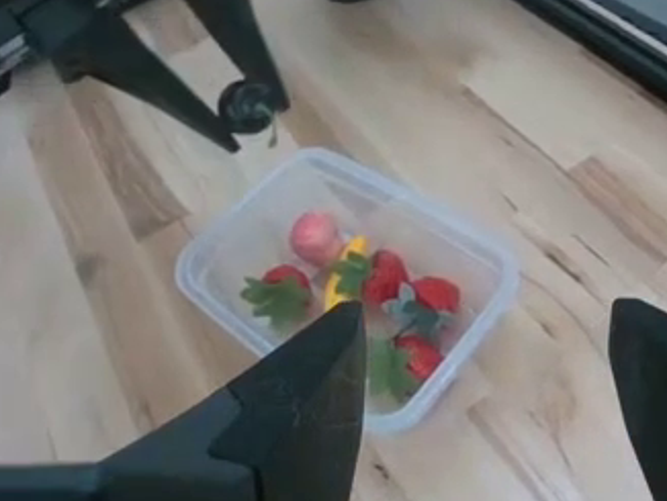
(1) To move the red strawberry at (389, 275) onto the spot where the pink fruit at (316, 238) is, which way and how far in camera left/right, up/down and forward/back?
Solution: Left: 1.8 inches, up: 0.8 inches, forward: 1.0 inches
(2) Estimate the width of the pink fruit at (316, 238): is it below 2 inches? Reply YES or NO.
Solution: YES
